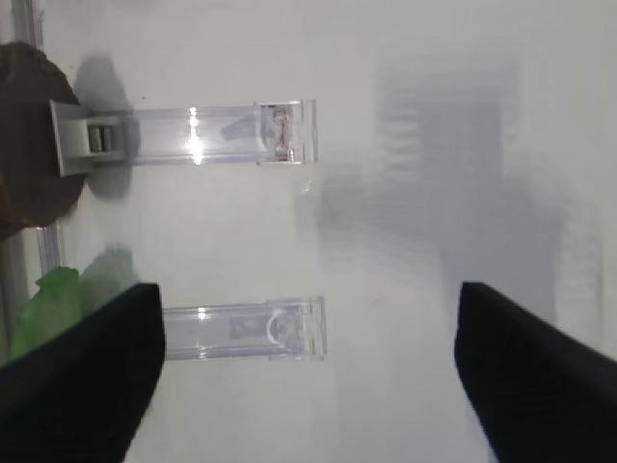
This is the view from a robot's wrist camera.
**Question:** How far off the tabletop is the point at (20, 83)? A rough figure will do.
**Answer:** About 0.07 m

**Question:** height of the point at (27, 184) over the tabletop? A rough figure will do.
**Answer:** About 0.07 m

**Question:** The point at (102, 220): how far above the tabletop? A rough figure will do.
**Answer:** About 0.00 m

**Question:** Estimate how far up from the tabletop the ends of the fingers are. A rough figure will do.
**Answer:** About 0.18 m

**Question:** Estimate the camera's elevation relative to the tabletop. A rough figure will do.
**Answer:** About 0.29 m

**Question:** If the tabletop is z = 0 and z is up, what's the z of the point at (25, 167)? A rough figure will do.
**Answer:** About 0.07 m

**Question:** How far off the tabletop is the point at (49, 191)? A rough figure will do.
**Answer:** About 0.05 m

